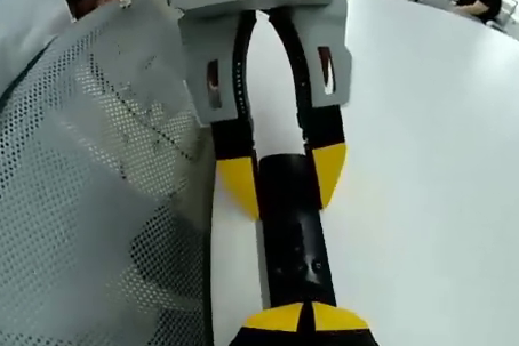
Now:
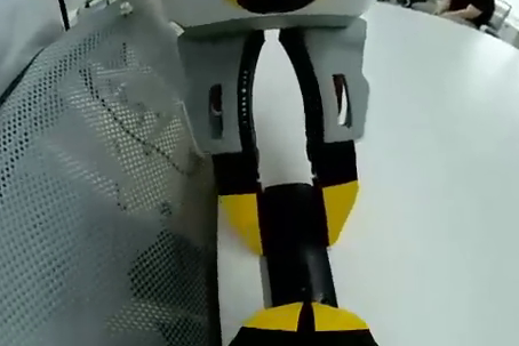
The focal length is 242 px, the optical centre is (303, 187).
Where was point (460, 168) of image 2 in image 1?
[457, 152]
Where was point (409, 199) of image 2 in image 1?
[405, 178]
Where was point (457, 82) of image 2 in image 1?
[459, 73]
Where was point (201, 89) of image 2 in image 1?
[200, 64]
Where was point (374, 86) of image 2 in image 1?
[374, 73]
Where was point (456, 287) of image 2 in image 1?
[451, 266]
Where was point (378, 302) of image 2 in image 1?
[371, 276]
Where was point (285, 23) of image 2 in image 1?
[273, 3]
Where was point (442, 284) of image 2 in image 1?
[437, 263]
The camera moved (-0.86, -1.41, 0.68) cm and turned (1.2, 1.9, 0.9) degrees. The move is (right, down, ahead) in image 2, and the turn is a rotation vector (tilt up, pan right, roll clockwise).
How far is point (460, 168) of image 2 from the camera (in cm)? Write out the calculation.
Match in image 1: (457, 152)
Lens distortion: too large to triangulate
Depth by eye ≈ 20.0 cm
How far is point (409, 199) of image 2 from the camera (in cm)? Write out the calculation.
Match in image 1: (405, 178)
Lens distortion: too large to triangulate
Depth by eye ≈ 17.9 cm
